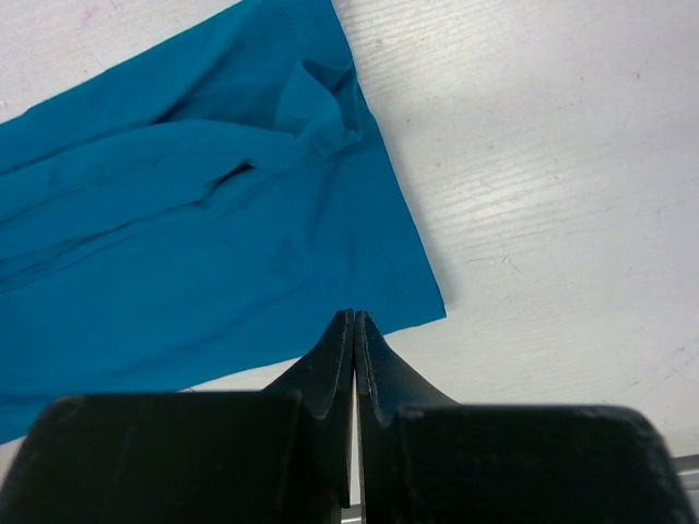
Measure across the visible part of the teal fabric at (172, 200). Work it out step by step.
True size ≈ 19.3 cm
Edge pixels: (133, 59), (222, 374)
Apparent size = √((222 − 133)² + (374 − 59)²) = 327 px
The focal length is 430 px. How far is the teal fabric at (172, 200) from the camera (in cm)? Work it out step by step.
Depth = focal length × true size ÷ apparent size = 430 × 19.3 ÷ 327 = 25.4 cm
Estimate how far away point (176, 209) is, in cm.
24.7
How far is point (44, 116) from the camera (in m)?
0.235
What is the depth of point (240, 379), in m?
0.296
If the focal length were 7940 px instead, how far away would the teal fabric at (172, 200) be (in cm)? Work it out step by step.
Depth = focal length × true size ÷ apparent size = 7940 × 19.3 ÷ 327 = 468.6 cm
